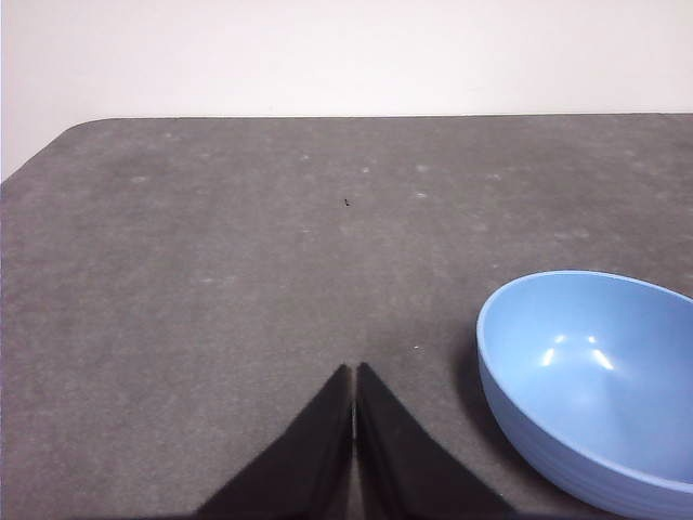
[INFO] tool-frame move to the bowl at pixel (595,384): right by 0.134 m, down by 0.092 m and forward by 0.132 m
